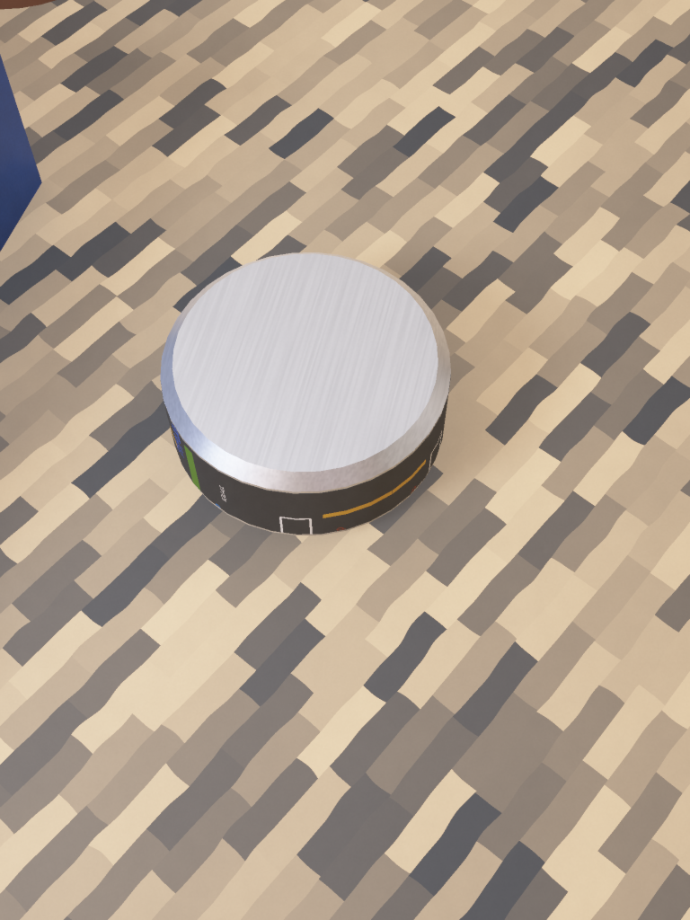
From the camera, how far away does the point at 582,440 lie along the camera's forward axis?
0.359m

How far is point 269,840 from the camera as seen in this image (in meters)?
0.298

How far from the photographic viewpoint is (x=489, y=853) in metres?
0.296

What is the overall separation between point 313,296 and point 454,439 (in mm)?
63

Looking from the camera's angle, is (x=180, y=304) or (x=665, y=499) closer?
(x=665, y=499)

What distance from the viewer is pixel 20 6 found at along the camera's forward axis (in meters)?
0.461

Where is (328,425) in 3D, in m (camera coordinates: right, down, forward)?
(-0.005, -0.010, 0.321)

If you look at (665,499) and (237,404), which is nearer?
(237,404)

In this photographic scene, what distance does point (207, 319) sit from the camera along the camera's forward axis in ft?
1.113

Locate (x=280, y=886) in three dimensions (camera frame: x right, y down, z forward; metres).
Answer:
(-0.016, 0.109, 0.292)

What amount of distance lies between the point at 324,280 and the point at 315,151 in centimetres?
9.6

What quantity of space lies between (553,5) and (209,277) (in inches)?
7.49

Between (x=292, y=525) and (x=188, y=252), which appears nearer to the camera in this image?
(x=292, y=525)

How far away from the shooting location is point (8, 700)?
1.041 feet

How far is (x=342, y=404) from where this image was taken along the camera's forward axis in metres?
0.324

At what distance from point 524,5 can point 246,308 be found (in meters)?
0.209

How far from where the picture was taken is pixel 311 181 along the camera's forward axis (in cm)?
41.4
